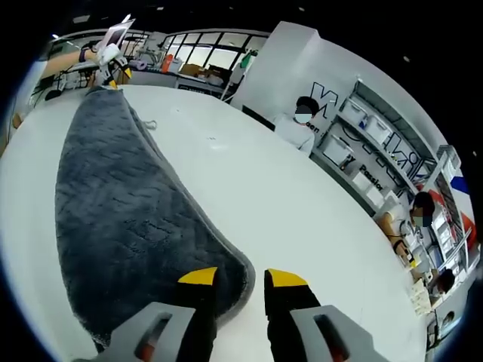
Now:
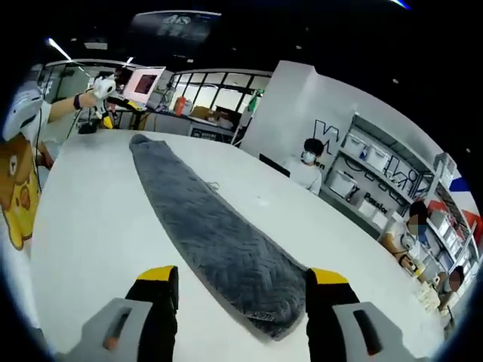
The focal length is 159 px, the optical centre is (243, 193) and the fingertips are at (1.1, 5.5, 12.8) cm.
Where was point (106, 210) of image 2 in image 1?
out of view
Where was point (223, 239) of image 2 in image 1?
[106, 185]
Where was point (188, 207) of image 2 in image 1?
[93, 147]
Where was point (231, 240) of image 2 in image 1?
[115, 187]
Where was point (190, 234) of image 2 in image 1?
[68, 179]
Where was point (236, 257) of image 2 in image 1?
[106, 213]
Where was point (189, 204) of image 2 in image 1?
[99, 143]
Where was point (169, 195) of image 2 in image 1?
[80, 135]
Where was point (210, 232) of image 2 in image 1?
[93, 174]
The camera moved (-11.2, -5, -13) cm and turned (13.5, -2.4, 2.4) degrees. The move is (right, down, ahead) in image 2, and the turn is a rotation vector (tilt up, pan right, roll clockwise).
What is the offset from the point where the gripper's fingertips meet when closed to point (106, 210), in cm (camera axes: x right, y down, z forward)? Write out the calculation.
Match in image 1: out of view, so can't triangulate
Depth by eye ≈ 20.5 cm
Right of the camera ≈ -24.3 cm
Down from the camera ≈ 3.0 cm
From the fingertips = (right, down, depth) - fingertips = (-24.3, 3.0, 20.5) - (1.1, 5.5, 12.8) = (-25.4, -2.5, 7.7) cm
Between the fingers? no
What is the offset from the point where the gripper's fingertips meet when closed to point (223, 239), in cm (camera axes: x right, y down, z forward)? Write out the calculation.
Match in image 1: (106, 185)
Lens distortion: too large to triangulate
Depth by eye ≈ 26.1 cm
Right of the camera ≈ -3.3 cm
Down from the camera ≈ 7.8 cm
From the fingertips = (right, down, depth) - fingertips = (-3.3, 7.8, 26.1) - (1.1, 5.5, 12.8) = (-4.4, 2.3, 13.3) cm
Between the fingers? no
